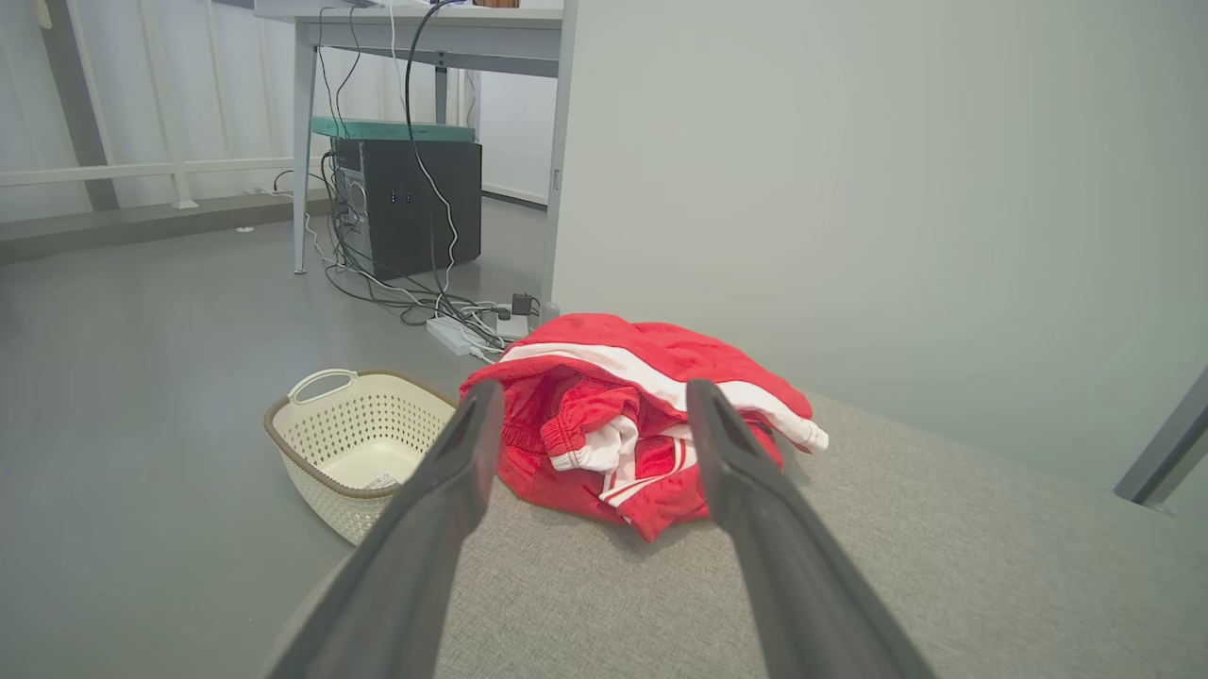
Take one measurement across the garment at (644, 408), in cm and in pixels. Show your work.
True span: about 21.1 cm
Edge pixels: (509, 487), (742, 352)
Span in pixels = sqrt((742 - 509)^2 + (487 - 352)^2) = 269 px
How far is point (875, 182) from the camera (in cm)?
65.0
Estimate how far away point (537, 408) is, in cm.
32.6
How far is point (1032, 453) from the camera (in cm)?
66.1
